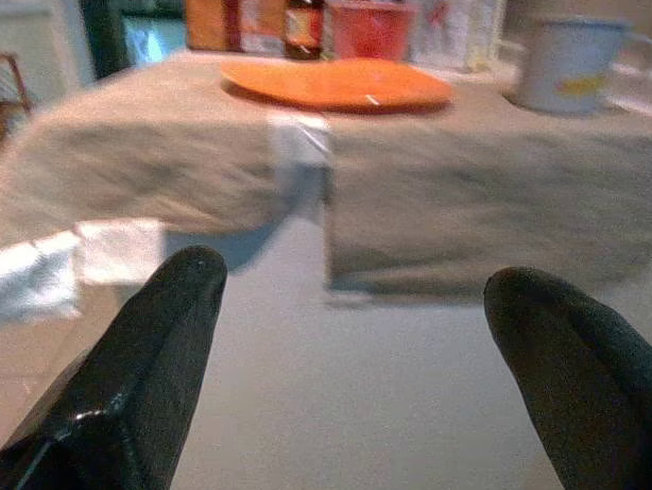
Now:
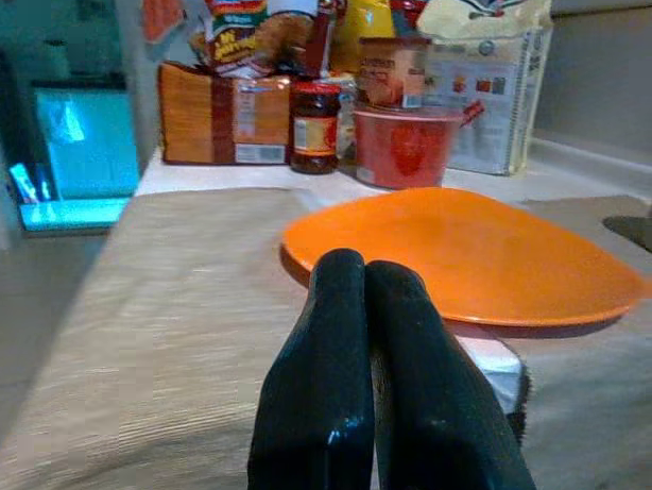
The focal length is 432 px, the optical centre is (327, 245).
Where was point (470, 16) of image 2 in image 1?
out of view
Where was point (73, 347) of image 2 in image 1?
[79, 100]
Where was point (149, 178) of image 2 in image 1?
[175, 56]
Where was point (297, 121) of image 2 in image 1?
[287, 14]
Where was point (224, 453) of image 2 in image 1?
[139, 141]
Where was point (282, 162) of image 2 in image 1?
[279, 51]
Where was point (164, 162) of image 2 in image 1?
[188, 48]
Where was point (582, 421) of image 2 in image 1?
[378, 177]
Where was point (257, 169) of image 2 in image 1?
[258, 55]
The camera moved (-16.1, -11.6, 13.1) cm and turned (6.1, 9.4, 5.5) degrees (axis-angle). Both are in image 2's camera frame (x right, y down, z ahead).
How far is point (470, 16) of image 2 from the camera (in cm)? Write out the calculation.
Same point in image 1: out of view, so can't triangulate
Estimated depth ≈ 56.2 cm
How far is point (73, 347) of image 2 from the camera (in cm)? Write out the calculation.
Same point in image 1: (79, 100)
Lens distortion: small
Without the rotation = (79, 100) rotated by (-6.1, -9.4, -5.5) degrees = (-29, 165)
Shift in y = 165 − 347 = -182 px
Pixels from centre = 165 − 245 = -80 px
Depth = (focal length × move down − pixels from centre × move ahead) / shift = (432 × (-11.6) − (-80) × 13.1) / (-182) = (-5011.2 − (-1048)) / (-182) = -3963.2 / (-182) = 21.8 cm
